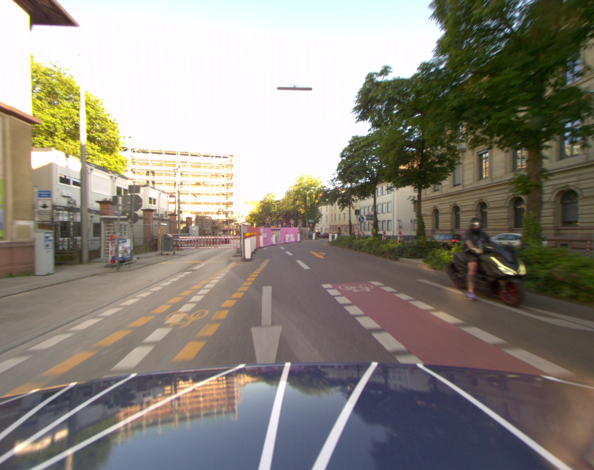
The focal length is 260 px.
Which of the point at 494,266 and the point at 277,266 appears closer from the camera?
the point at 494,266

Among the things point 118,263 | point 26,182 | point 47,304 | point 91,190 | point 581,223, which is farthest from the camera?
point 581,223

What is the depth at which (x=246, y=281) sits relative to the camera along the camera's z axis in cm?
856

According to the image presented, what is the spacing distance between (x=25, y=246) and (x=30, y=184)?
2295 mm

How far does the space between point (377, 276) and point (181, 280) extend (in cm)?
699

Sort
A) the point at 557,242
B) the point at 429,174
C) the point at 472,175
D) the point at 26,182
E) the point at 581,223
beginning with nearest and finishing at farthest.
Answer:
the point at 26,182 < the point at 429,174 < the point at 581,223 < the point at 557,242 < the point at 472,175

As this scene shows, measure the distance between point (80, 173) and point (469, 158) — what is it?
32.3 meters

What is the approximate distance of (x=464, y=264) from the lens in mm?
5949

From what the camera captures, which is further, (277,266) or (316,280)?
(277,266)

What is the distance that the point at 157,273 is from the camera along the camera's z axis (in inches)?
420

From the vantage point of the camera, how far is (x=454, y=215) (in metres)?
28.8

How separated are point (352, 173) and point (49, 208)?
16.5 m

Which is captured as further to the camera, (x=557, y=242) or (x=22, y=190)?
(x=557, y=242)

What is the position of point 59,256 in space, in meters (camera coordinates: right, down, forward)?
(-11.82, 1.06, 12.32)

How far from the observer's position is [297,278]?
8950 millimetres

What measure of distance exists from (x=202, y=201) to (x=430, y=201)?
43263mm

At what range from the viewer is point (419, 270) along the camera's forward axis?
10189 millimetres

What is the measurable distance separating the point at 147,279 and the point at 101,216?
8000 millimetres

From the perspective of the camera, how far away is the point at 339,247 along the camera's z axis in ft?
74.8

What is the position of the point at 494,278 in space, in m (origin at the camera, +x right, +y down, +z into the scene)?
(3.79, 0.84, 5.07)

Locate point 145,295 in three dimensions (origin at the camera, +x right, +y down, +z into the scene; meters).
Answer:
(-4.28, 1.69, 7.09)

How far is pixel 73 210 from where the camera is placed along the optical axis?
39.3 ft

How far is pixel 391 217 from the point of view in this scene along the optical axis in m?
48.0
